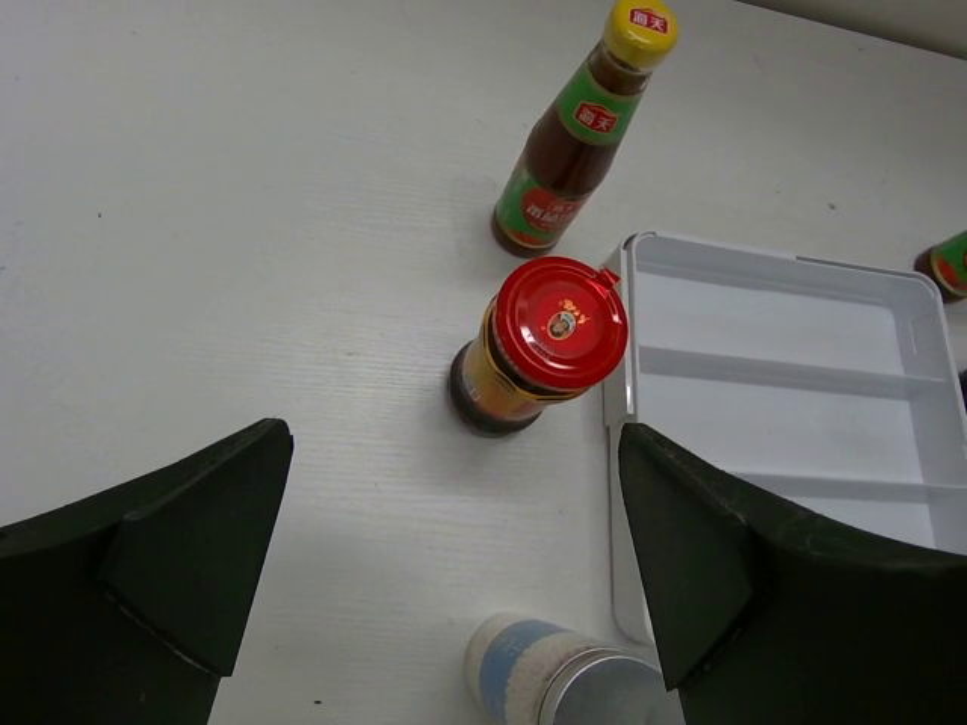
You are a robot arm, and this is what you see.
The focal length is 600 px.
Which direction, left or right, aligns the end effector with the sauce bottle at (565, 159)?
right

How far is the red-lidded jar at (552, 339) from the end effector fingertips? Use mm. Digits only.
133

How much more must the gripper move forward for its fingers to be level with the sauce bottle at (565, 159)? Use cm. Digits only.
22.4

